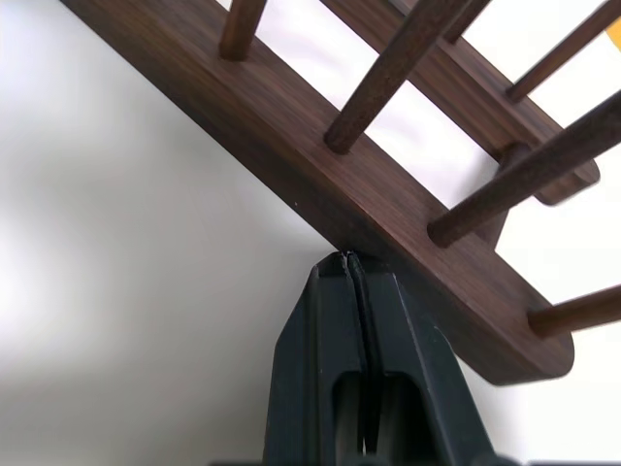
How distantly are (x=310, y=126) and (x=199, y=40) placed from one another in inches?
1.43

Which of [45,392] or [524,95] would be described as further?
[524,95]

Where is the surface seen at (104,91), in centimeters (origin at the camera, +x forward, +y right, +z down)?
(10.3, -5.5, -3.9)

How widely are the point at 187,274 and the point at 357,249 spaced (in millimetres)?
43

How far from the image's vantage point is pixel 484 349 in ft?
0.33

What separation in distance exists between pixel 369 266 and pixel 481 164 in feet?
0.38

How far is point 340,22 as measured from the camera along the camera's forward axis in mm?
171

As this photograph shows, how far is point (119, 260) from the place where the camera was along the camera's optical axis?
0.09 m

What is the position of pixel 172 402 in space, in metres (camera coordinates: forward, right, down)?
(0.080, -0.028, 0.036)

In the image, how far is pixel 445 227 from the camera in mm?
90

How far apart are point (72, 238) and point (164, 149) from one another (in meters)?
0.03

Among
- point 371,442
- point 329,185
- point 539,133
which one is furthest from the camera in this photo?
point 539,133

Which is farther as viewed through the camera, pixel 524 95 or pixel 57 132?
pixel 524 95

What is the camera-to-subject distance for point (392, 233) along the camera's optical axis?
9.0cm

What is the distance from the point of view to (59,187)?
3.55 inches

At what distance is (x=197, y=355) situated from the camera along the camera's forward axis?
0.09 metres

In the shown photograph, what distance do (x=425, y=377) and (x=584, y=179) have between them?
0.534 ft

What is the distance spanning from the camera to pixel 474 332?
9.6cm

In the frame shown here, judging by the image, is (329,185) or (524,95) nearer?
(329,185)

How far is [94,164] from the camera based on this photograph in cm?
9.5

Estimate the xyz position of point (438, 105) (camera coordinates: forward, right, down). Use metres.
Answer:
(0.175, 0.061, -0.059)

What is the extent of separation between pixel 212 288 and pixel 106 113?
0.182 ft

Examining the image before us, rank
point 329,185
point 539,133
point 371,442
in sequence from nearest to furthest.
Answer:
point 371,442 < point 329,185 < point 539,133
